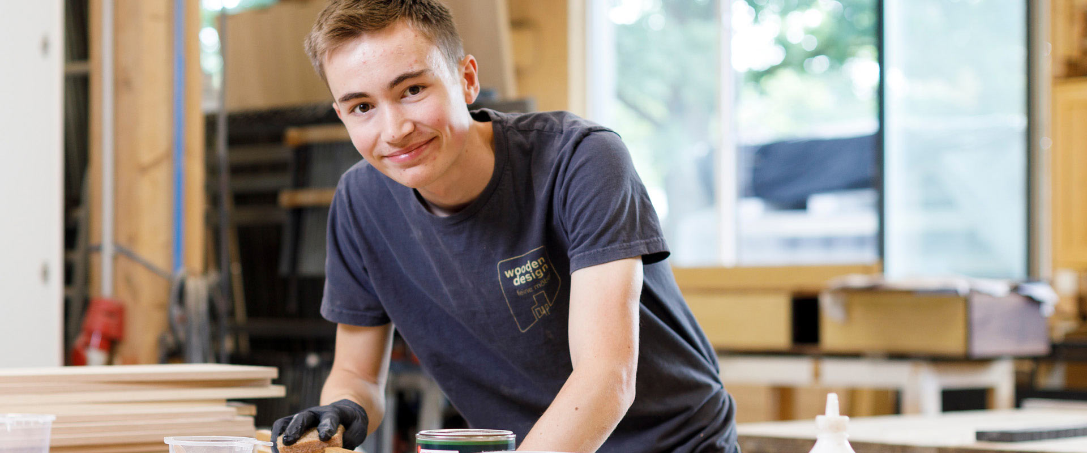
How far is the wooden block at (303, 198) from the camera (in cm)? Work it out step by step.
Edge pixels: (277, 199), (333, 196)
Actual size ≈ 25.6 cm
Apparent size = √((333 - 277)² + (199 - 196)²) = 56 px
Focal length ≈ 1020 px
Depth = focal length × actual size / apparent size = 1020 × 25.6 / 56 = 466.3 cm
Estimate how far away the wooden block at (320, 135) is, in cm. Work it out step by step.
Edge pixels: (284, 139), (347, 132)
Actual size ≈ 30.0 cm
Apparent size = √((347 - 284)² + (139 - 132)²) = 63 px
Depth = focal length × actual size / apparent size = 1020 × 30.0 / 63 = 485.7 cm
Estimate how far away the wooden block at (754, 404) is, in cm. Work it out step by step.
Edge pixels: (727, 391), (775, 391)
Actual size ≈ 22.8 cm
Apparent size = 775 - 727 = 48 px
Depth = focal length × actual size / apparent size = 1020 × 22.8 / 48 = 484.5 cm
